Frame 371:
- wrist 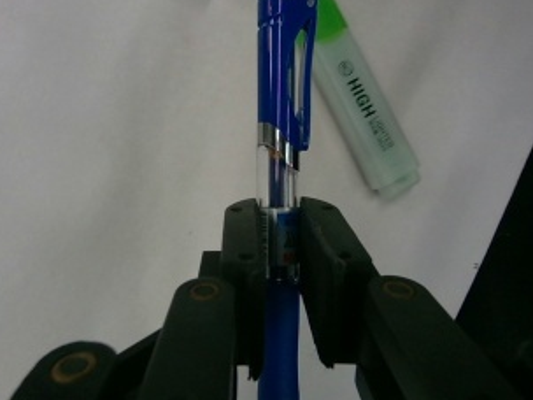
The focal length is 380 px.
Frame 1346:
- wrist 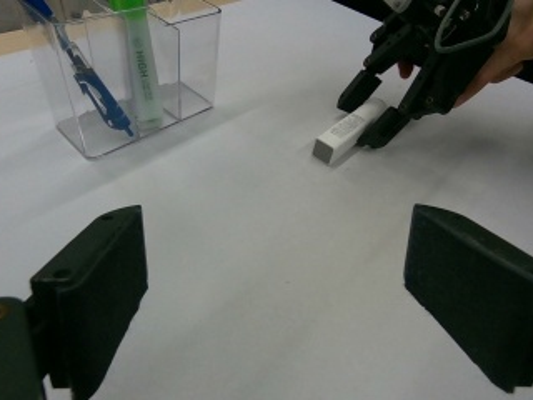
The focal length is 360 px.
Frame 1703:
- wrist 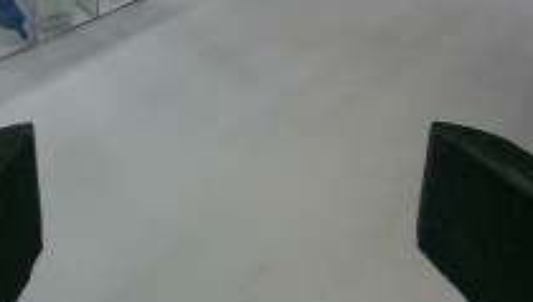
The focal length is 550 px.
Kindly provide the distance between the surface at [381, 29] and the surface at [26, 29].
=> Straight line: 22.3 cm.
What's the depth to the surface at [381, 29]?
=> The surface at [381, 29] sits about 36.8 cm away.
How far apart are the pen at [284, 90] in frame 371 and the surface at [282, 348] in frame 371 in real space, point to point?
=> Straight line: 5.8 cm.
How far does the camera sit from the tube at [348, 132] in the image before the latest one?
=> The camera is 30.4 cm from the tube at [348, 132] in the image before the latest one.
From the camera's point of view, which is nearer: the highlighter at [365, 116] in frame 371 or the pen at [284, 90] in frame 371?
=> That's the pen.
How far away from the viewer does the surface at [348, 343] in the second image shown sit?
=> Depth: 20.1 cm.
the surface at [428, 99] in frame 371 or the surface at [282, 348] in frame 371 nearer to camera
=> The surface at [282, 348] in frame 371 is the nearer one.
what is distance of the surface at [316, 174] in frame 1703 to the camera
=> Around 27.0 cm.
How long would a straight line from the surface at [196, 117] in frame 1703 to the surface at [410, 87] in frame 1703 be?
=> I get 13.4 cm.
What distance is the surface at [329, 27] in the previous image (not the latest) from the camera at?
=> Approximately 51.1 cm.
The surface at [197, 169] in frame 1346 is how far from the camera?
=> About 27.7 cm.
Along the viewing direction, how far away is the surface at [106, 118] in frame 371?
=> Somewhere near 17.4 cm.
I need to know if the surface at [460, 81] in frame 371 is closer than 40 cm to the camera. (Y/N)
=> Y
